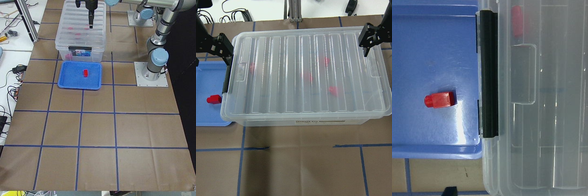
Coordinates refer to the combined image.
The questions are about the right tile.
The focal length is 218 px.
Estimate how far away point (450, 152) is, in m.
0.48
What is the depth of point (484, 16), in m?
0.30
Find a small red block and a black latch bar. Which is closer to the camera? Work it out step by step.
Small red block: pixel (440, 99), depth ≈ 45.8 cm
Black latch bar: pixel (488, 73), depth ≈ 30.9 cm
Depths: 30.9 < 45.8
Answer: black latch bar
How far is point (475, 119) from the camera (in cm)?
49.2
